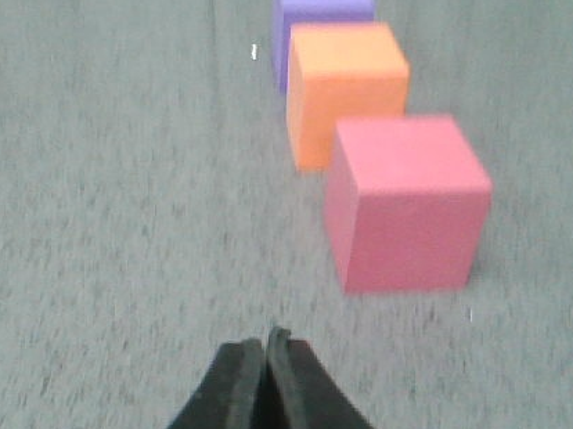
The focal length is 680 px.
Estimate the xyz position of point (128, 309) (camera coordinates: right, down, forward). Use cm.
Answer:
(-7.4, 4.4, 31.2)

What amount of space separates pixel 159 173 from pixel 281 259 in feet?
0.339

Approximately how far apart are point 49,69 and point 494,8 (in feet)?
1.271

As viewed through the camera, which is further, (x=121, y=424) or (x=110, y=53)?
(x=110, y=53)

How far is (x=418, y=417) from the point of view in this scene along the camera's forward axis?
0.273 m

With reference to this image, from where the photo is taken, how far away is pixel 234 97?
0.476 m

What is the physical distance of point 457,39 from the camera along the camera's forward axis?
0.568 m

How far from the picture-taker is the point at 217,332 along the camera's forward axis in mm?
303

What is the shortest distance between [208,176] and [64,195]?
3.24 inches

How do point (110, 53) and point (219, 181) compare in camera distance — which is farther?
point (110, 53)

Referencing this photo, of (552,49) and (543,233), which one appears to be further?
(552,49)

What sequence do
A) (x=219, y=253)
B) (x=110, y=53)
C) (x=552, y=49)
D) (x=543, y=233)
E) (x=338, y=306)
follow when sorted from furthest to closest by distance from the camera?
1. (x=552, y=49)
2. (x=110, y=53)
3. (x=543, y=233)
4. (x=219, y=253)
5. (x=338, y=306)

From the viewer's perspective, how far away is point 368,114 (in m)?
0.384

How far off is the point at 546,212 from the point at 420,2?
31.0 cm

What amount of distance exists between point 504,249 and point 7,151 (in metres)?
0.294

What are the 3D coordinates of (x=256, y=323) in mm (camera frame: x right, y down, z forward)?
(-14, 50, 308)

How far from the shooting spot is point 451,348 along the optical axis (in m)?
0.303

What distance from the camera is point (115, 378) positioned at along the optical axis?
28.1cm

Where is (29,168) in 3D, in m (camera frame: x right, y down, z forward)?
(-0.152, -0.027, 0.398)

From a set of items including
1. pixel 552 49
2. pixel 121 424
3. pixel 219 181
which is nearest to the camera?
pixel 121 424

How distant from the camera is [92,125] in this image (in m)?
0.439

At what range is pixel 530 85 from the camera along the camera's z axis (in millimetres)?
508
